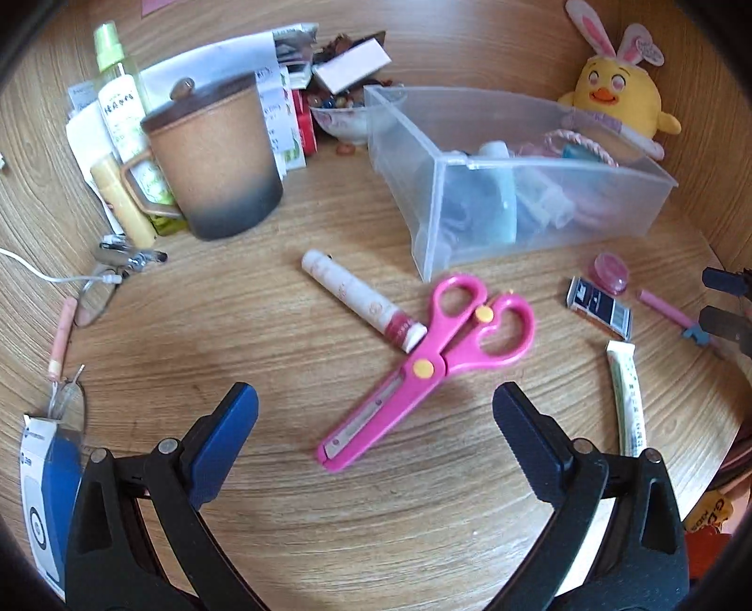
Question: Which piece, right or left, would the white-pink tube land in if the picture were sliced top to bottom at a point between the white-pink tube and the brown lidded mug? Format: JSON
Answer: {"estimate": "right"}

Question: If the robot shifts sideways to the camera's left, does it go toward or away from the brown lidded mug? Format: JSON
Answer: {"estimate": "toward"}

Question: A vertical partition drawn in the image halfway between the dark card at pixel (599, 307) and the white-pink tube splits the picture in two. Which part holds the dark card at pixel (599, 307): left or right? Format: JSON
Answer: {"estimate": "right"}

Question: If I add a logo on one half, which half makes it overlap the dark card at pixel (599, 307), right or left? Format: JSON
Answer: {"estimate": "right"}

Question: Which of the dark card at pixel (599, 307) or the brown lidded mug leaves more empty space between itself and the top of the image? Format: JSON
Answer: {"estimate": "the dark card"}

